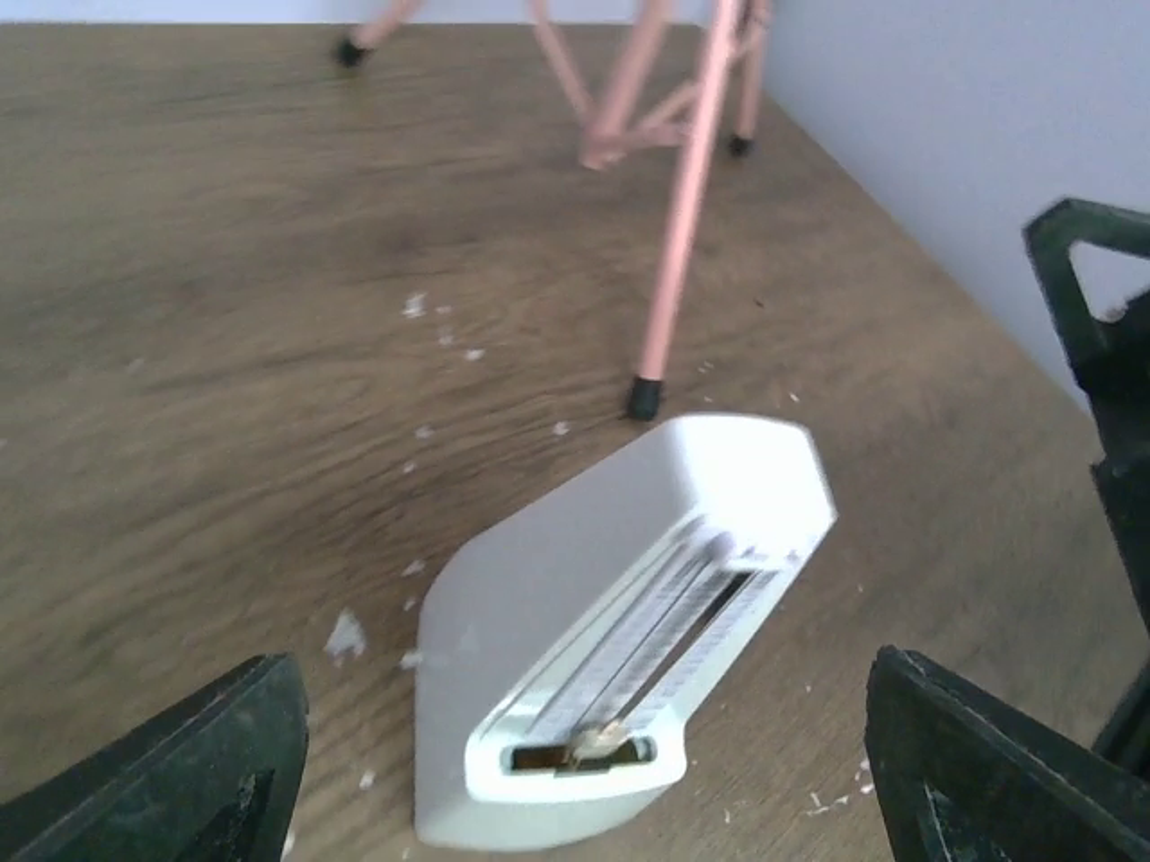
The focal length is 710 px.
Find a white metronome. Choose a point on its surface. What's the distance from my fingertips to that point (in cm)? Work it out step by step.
Where the fingertips would meet: pixel (586, 693), depth ≈ 9.5 cm
White metronome: pixel (581, 627), depth ≈ 17.9 cm
Forward = object depth - fingertip depth = 17.9 - 9.5 = 8.4 cm
Right of the fingertips ≈ -0.1 cm
Down from the fingertips ≈ 1.4 cm
Total distance = √(forward² + right² + down²) = √(8.4² + (-0.1)² + 1.4²) = 8.5 cm
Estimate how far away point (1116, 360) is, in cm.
23.3
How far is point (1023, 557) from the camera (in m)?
0.471
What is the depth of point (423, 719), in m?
0.275
